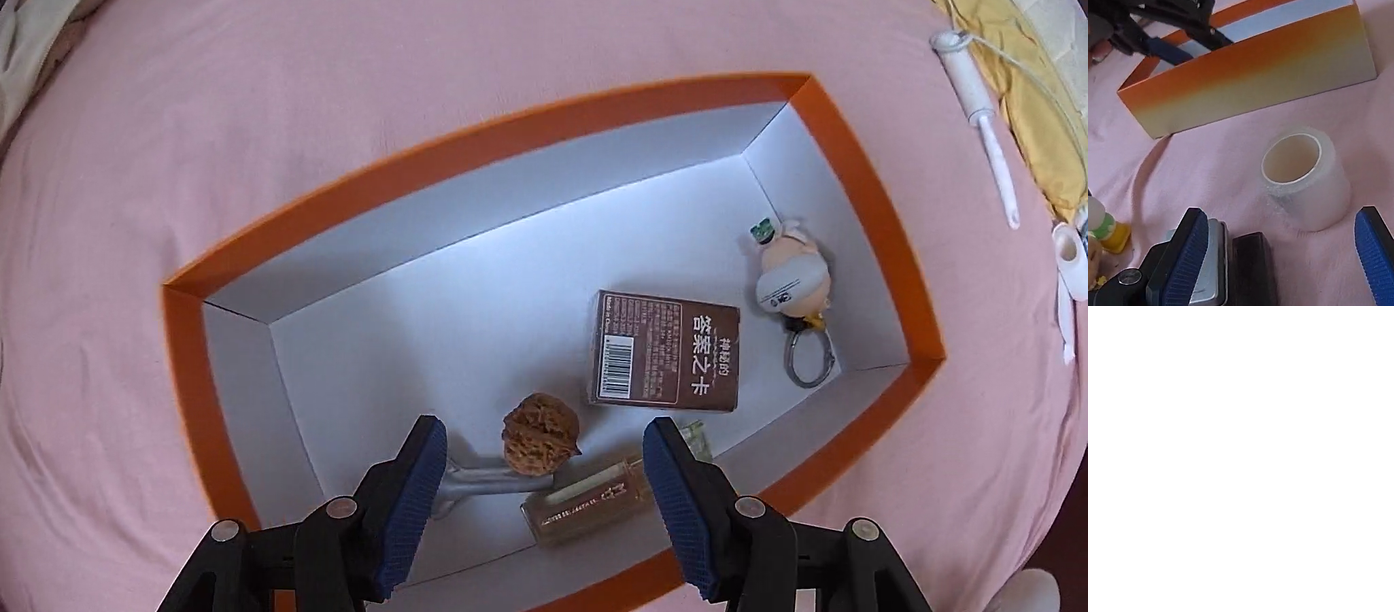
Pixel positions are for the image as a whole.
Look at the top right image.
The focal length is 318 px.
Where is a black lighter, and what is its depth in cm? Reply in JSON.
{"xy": [1255, 277], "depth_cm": 14.3}
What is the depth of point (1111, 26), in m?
0.193
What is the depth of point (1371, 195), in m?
0.165
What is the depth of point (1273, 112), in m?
0.261
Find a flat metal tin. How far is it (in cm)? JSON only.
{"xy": [1214, 267], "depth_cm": 14.9}
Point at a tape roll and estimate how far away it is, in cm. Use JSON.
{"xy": [1307, 179], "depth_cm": 14.6}
